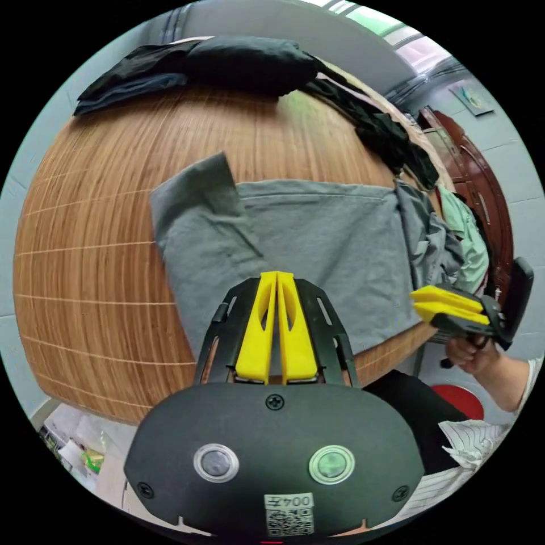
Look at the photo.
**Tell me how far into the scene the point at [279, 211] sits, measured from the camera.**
around 8.2 inches

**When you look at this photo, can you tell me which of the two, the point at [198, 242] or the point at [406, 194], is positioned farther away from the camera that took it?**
the point at [406, 194]

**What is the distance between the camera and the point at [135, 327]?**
around 5.5 inches

